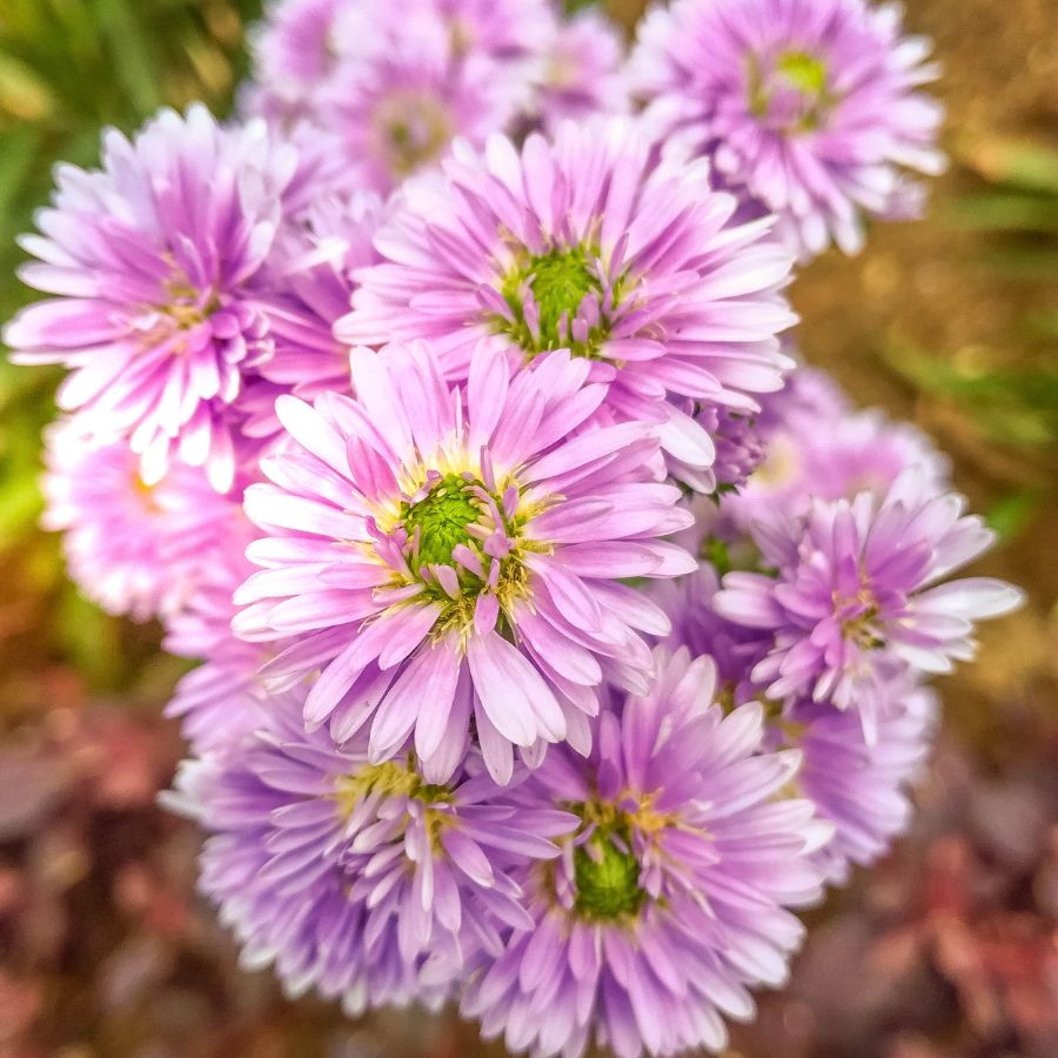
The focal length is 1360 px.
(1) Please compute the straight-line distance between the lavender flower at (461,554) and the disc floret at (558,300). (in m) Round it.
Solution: 0.03
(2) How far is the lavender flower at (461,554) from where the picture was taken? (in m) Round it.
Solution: 0.11
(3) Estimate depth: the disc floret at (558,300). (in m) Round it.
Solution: 0.12
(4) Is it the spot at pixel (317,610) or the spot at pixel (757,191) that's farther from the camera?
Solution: spot at pixel (757,191)
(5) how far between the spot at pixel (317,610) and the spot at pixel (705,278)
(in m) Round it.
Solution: 0.04
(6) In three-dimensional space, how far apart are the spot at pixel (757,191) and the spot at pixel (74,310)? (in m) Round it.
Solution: 0.07
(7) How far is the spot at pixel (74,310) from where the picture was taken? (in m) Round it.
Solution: 0.12
